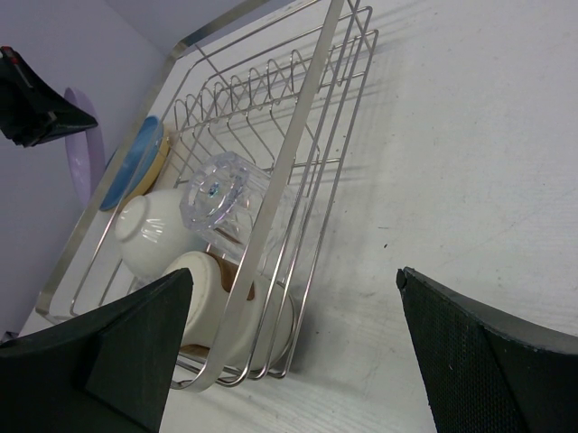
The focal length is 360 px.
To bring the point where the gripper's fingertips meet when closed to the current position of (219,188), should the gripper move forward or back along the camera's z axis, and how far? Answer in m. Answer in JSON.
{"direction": "forward", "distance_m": 0.116}

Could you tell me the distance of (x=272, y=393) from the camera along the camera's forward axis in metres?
0.289

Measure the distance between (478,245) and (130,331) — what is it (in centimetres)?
22.9

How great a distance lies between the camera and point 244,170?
0.257 meters

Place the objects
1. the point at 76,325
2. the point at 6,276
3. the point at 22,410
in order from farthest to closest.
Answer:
the point at 6,276 → the point at 76,325 → the point at 22,410

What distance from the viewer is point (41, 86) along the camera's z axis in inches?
17.08

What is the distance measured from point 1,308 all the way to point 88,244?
23.4cm

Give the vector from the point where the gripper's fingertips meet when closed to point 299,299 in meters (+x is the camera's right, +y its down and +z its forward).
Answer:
(0.004, 0.050, 0.166)

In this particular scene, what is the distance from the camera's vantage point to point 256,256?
0.220 m

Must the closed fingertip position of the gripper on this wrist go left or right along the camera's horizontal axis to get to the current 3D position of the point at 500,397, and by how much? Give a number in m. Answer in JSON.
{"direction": "right", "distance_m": 0.044}

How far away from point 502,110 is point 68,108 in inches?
19.97

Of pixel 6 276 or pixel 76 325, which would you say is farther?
pixel 6 276

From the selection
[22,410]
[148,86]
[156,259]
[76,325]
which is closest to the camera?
[22,410]

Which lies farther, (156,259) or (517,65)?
(156,259)

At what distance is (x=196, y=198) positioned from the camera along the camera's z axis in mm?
277

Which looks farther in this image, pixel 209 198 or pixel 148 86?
pixel 148 86

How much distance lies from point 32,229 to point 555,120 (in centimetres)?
88.0

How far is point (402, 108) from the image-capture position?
1.139 ft

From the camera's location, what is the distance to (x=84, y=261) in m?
0.645

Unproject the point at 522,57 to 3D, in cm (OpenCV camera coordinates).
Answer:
(18.9, -13.8, 29.2)

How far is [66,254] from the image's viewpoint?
40.4cm

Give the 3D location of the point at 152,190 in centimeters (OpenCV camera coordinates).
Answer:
(-24.4, -5.3, 60.1)

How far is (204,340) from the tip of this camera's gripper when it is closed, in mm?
108

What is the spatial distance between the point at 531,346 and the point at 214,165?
0.250 metres

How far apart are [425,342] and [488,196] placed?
181 millimetres

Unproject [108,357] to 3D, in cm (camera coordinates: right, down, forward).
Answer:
(-4.5, 3.2, 8.4)

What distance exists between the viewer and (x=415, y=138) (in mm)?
321
